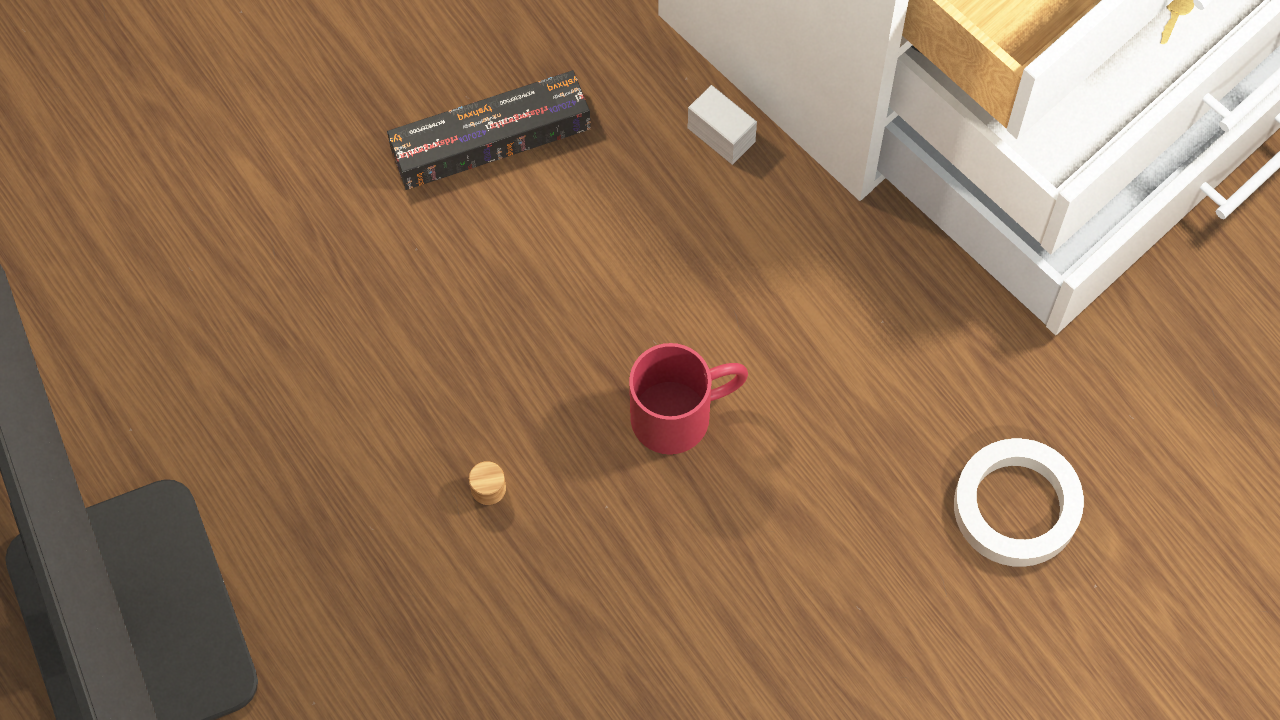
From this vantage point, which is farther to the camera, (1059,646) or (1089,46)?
(1059,646)

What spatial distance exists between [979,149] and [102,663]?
0.833 m

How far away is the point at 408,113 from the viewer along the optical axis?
2.307 m

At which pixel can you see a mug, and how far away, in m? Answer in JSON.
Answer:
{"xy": [675, 396], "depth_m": 2.196}

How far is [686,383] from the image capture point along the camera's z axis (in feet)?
7.201

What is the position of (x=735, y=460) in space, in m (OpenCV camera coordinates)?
(0.084, 0.089, 2.178)

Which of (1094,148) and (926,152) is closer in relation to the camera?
(1094,148)

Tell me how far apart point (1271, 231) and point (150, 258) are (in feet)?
3.363

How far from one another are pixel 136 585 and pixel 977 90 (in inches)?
32.66

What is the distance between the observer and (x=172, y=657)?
6.905ft

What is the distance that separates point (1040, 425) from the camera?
2.188 meters

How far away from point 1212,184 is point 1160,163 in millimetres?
55

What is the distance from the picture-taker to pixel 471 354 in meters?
2.217

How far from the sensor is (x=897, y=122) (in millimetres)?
2278

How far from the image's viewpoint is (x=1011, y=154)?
2.033 metres

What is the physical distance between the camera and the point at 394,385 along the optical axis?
2.206 metres

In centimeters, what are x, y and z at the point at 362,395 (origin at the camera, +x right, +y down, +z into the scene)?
(-24.8, 3.2, 220.3)

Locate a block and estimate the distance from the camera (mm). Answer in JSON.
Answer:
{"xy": [722, 124], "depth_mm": 2252}
